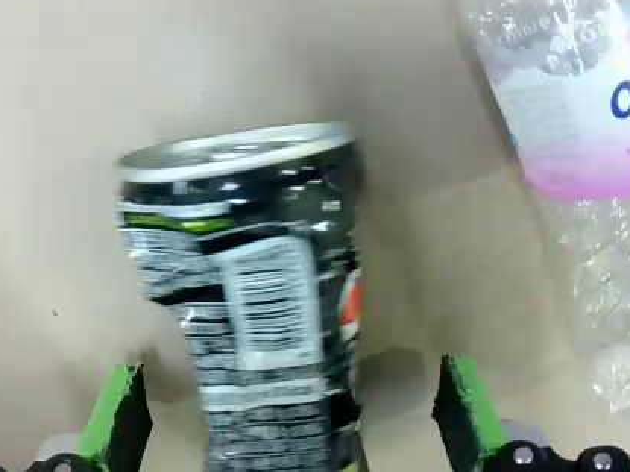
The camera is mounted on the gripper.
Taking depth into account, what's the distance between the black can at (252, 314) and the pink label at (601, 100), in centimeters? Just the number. 8.0
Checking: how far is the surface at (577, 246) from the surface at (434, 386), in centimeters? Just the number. 6.2
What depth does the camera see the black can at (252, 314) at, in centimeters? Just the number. 10.7
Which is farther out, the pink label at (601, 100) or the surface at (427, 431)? surface at (427, 431)
